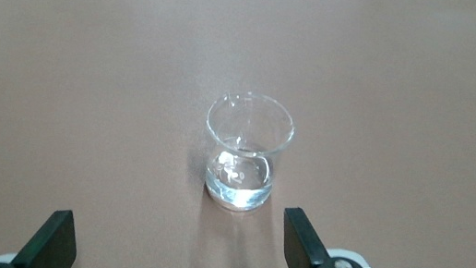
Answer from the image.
How far left or right of the fingertips is the cup @ (250, 126)?
Answer:
Right: 44 millimetres
How far does the arm still need to advance before the fingertips are even with the cup @ (250, 126)?
Answer:
87 millimetres
How far up or down in the gripper frame must the TCP shift to be aligned with the cup @ (250, 126)?
Answer:
Up: 20 millimetres
